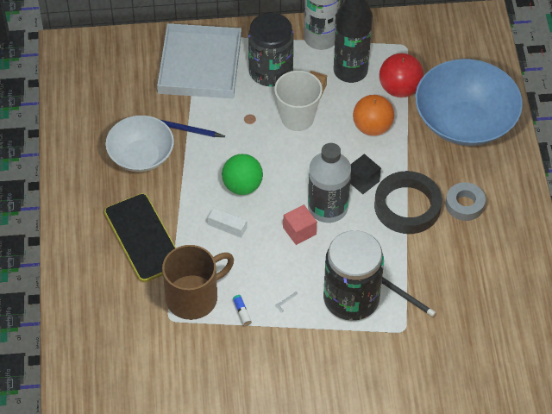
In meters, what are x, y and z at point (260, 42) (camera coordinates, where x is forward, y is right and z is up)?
(2.549, -0.025, 0.272)

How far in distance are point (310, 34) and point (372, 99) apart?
19.6 cm

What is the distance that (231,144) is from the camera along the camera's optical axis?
8.429 ft

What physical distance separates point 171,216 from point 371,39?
504 millimetres

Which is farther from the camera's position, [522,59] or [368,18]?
[522,59]

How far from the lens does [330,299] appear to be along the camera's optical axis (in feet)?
7.714

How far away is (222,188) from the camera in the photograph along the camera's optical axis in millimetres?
2518

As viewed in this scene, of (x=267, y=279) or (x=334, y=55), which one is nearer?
(x=267, y=279)

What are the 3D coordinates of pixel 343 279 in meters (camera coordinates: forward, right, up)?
(2.285, 0.100, -0.108)

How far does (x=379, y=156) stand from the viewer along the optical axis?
2.556m

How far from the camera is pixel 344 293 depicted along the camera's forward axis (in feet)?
7.580

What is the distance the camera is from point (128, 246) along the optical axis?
8.016 ft

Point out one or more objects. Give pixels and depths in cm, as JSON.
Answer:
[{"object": "bowl", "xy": [468, 102], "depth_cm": 261.8}, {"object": "block", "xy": [227, 222], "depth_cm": 245.1}]

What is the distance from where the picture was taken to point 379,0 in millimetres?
2951

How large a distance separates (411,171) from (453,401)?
426mm

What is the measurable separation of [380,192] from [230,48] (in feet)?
1.331

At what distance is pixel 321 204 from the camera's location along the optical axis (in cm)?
244.3
